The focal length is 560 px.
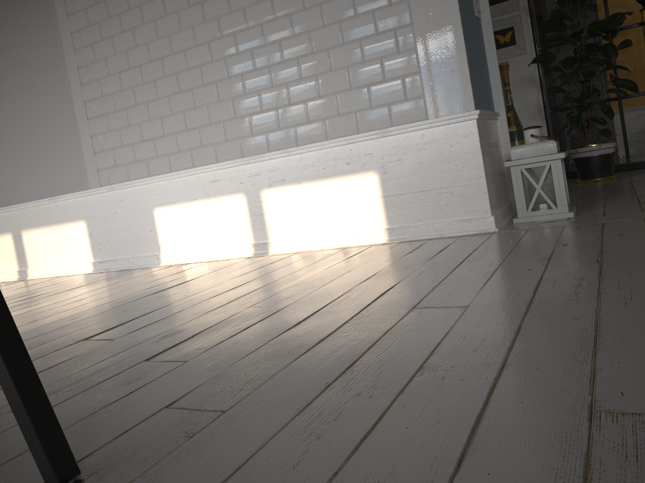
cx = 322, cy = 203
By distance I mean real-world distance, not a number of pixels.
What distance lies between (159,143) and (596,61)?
3.30m

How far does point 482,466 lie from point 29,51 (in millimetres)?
4370

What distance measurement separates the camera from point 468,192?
2760 millimetres

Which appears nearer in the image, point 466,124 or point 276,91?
point 466,124

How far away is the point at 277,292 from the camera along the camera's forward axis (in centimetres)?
213

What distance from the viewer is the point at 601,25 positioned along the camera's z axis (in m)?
4.42

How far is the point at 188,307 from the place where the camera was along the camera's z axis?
84.5 inches

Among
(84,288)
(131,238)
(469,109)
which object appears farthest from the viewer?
(131,238)

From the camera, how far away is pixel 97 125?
3834 mm

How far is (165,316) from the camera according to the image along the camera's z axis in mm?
2051

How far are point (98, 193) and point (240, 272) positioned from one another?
1680 millimetres

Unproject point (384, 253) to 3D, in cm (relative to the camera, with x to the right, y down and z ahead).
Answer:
(29, 24, 264)

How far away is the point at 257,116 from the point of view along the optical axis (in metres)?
3.24

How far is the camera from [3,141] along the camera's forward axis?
4.37 metres

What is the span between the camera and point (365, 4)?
286 centimetres

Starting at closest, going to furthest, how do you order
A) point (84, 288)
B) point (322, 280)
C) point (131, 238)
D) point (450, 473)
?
point (450, 473), point (322, 280), point (84, 288), point (131, 238)

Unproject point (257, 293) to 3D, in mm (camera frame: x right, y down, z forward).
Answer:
(-253, 353, 2184)

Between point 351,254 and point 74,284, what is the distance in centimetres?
187

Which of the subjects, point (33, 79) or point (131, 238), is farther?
point (33, 79)

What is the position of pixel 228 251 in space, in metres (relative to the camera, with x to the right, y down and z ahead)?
(-0.59, 0.30, 3.47)

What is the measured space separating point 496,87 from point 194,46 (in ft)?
5.93

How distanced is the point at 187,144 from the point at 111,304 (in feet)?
4.20

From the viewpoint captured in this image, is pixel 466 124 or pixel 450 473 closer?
pixel 450 473
